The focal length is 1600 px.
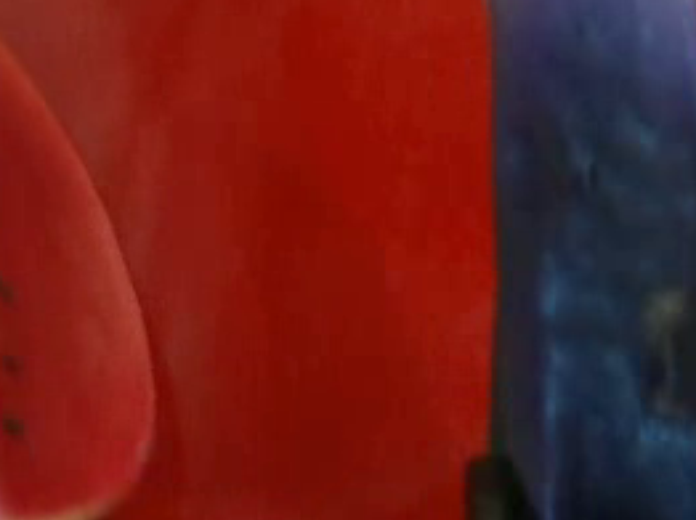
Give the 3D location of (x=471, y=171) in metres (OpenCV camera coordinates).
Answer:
(0.030, -0.021, 0.383)

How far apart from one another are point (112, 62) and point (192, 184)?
0.04m

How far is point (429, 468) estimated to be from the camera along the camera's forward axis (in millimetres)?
361

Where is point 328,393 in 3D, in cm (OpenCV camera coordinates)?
(-0.5, 3.1, 36.9)

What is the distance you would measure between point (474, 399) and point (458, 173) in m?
0.06

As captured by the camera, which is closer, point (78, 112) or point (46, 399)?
point (46, 399)

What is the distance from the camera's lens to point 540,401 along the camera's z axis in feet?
0.53

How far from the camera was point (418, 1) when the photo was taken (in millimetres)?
397

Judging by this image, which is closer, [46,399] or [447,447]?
[46,399]

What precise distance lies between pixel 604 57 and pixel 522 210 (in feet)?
0.06

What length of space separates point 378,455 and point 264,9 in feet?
0.38

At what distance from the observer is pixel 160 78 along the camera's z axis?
1.301 ft

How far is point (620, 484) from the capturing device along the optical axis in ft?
0.52

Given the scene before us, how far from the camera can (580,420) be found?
159 mm

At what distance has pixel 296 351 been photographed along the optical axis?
1.222 feet

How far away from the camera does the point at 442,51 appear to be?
0.39m

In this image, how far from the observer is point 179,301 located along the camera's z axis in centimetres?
37.9

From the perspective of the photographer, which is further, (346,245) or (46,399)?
(346,245)

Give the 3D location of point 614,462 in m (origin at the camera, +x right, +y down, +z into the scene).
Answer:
(0.026, 0.020, 0.157)

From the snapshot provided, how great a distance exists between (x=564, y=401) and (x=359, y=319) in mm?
215

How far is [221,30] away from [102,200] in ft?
0.17
